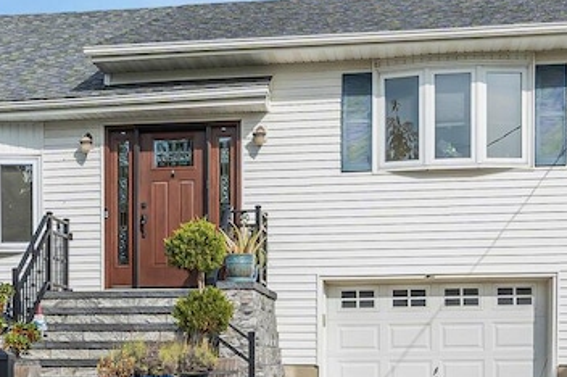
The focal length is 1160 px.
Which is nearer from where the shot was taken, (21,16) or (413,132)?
(413,132)

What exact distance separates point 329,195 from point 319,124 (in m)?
0.94

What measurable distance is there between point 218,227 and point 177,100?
68.4 inches

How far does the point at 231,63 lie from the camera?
599 inches

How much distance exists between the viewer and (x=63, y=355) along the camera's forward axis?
12.7 metres

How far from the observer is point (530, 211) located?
48.2 ft

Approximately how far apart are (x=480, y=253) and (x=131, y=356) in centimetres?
728

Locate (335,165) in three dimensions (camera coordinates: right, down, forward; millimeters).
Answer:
(679, -305, 15081)

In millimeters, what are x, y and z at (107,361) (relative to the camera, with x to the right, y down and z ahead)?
(-1263, 1241, 8240)

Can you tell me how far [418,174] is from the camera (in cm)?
1487

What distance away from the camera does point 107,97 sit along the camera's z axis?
49.0 feet

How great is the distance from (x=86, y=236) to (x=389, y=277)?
4077 mm

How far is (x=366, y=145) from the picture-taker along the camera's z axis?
49.2ft

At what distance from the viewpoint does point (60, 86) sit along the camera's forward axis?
15.8m

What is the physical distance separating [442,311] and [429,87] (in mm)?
2908

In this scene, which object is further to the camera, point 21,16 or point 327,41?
point 21,16

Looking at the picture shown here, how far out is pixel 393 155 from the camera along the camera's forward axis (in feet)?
49.0

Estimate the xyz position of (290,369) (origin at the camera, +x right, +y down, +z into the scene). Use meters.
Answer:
(0.09, 2.35, 15.04)

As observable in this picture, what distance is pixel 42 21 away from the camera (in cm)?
1894

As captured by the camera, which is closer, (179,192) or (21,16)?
(179,192)

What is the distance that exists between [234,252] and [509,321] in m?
3.78
